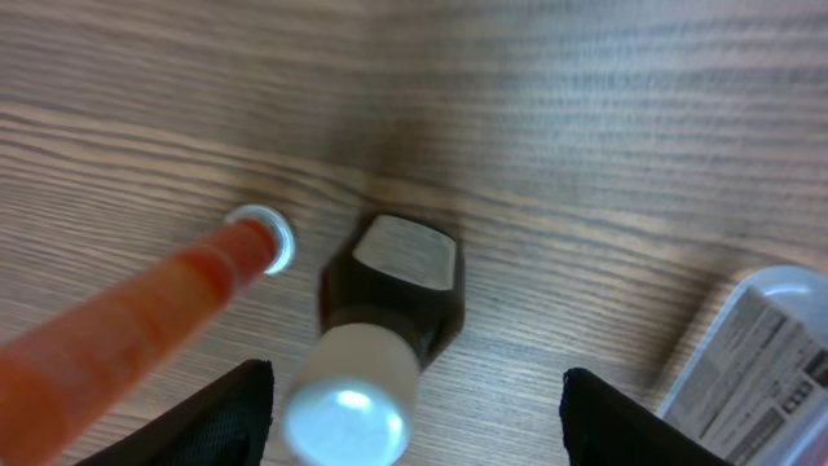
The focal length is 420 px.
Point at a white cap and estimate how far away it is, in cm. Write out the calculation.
Location: (349, 409)
Opposite edges: (293, 387), (413, 406)
Span in the image = √((413 - 293)² + (406 - 387)²) = 121 px
Actual span ≈ 2.6 cm
Distance = focal length · actual span / span in the image = 420 · 2.6 / 121 = 9.0 cm
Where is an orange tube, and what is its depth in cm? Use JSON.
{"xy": [82, 360], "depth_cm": 9.8}
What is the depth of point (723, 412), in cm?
15.7
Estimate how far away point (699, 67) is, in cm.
15.8
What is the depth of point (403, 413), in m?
0.09
